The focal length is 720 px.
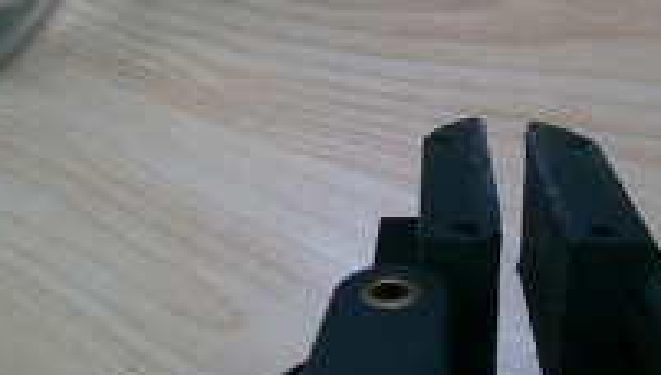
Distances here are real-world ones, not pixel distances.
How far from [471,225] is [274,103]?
13.9 centimetres

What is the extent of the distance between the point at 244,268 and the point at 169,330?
0.021 m

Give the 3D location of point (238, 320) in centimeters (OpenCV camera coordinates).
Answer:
(-1.9, 2.9, 16.5)

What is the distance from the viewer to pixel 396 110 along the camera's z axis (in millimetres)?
200

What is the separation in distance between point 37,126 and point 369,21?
0.104 meters

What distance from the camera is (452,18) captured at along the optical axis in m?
0.223

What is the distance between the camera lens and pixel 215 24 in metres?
0.243

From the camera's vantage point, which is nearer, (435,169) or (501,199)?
(435,169)

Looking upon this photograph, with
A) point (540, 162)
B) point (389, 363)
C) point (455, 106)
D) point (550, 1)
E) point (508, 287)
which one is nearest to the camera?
point (389, 363)

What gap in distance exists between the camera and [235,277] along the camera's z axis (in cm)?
17.3

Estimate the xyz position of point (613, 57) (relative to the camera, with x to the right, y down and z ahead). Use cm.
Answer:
(8.2, -3.8, 19.7)

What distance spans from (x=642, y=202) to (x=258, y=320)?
0.094 m

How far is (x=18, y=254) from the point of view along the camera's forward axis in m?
0.192

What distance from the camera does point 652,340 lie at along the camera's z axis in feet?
0.208

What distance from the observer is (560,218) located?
7.7cm

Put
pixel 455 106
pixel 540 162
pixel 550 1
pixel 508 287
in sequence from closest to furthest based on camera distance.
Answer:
pixel 540 162
pixel 508 287
pixel 455 106
pixel 550 1

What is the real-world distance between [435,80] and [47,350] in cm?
11.9

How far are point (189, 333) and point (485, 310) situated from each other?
10.3 cm

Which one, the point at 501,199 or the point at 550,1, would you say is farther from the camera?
the point at 550,1

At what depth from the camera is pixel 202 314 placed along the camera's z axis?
16.9 centimetres

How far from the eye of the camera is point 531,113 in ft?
0.621

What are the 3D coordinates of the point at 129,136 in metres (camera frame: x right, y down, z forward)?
(-0.055, -0.015, 0.214)

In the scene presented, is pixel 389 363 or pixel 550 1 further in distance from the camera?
pixel 550 1
